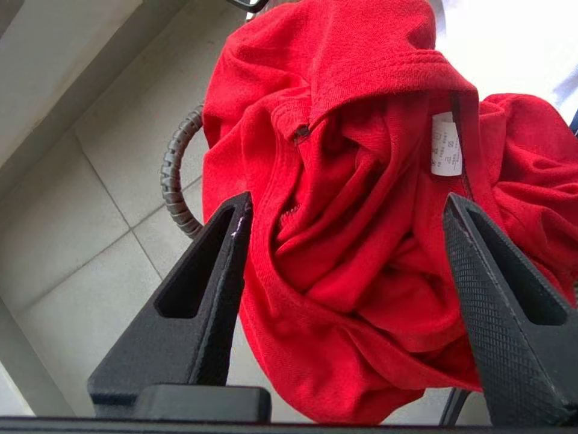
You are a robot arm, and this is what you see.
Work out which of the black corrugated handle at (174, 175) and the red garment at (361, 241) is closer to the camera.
the red garment

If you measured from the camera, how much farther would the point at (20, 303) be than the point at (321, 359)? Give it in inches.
roughly 33.6 inches

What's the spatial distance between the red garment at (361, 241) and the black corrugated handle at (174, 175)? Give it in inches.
roughly 5.9 inches

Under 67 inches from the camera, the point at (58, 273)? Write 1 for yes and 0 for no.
1

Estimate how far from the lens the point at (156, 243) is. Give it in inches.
roughly 32.3 inches

